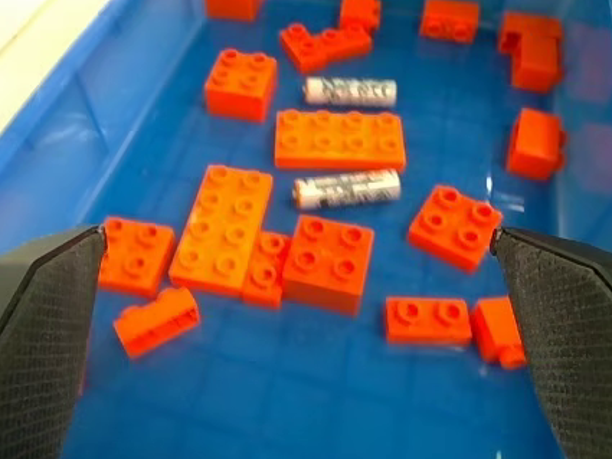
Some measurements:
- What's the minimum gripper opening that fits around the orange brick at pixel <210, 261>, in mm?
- 30 mm.
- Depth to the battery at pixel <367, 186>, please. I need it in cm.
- 24.6 cm.
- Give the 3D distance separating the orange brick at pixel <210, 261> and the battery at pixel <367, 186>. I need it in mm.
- 76 mm.
